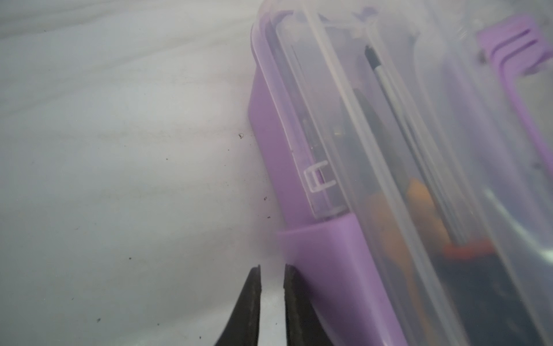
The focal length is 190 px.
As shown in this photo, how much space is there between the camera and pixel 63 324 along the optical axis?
0.343 feet

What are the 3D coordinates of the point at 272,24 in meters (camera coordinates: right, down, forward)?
(-0.001, -0.068, 0.098)

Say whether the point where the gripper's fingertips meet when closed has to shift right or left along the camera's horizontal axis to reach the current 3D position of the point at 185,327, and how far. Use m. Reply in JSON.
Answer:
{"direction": "left", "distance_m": 0.054}

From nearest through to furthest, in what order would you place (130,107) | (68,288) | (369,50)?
(369,50)
(68,288)
(130,107)

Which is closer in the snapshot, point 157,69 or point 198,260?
point 198,260

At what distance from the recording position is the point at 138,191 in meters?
0.130

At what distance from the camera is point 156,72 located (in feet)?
0.509

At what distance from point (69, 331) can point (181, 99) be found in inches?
5.80

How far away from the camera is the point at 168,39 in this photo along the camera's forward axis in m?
0.166

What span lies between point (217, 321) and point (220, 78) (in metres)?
0.171

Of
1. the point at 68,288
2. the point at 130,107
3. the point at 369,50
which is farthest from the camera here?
the point at 130,107

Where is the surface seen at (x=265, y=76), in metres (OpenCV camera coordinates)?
(-0.004, -0.044, 0.099)

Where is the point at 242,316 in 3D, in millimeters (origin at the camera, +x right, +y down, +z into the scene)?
(-10, 46, 64)

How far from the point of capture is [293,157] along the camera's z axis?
9.1 cm

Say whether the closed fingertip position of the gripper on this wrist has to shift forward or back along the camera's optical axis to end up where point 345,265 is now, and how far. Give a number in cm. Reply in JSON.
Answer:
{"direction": "back", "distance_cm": 3.1}

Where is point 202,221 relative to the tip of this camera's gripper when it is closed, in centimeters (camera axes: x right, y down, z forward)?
(-4.9, -1.6, 4.3)

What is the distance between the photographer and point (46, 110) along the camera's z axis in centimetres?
12.8

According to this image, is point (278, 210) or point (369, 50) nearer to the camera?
point (369, 50)

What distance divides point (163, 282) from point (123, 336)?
0.099 ft

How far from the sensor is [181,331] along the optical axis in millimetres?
118

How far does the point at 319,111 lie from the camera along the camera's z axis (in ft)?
0.274

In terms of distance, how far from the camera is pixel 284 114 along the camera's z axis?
9.4 centimetres

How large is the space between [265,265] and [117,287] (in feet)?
0.297

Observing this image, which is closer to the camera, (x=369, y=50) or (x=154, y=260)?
(x=369, y=50)

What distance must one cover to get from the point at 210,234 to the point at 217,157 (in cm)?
5.3

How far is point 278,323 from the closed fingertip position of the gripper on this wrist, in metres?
0.064

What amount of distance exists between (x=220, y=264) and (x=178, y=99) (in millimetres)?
121
